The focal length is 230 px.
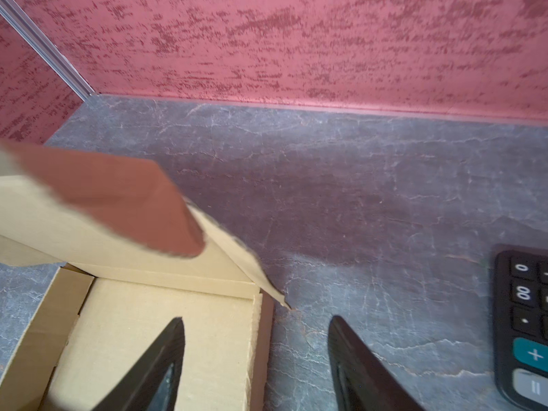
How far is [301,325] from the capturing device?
25.2 centimetres

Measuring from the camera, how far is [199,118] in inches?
18.30

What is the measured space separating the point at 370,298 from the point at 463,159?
0.203 m

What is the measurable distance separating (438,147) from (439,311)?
19.3 centimetres

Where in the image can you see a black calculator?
[543, 331]

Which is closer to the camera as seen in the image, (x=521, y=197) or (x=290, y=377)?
(x=290, y=377)

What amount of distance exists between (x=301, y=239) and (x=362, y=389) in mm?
231

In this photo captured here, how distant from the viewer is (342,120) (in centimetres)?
37.8

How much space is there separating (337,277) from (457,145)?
0.225m

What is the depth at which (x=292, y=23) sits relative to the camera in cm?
32.5

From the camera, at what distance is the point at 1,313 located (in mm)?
333

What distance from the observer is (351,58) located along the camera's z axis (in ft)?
1.116

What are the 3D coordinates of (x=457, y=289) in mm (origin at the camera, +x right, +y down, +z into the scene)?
(176, 76, 243)

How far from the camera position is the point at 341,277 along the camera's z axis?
268mm

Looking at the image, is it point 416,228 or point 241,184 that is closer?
point 416,228

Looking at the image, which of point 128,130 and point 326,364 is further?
point 128,130

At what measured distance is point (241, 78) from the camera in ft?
1.435

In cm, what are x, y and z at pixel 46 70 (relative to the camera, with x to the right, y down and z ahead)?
(-64.1, -35.8, 58.1)
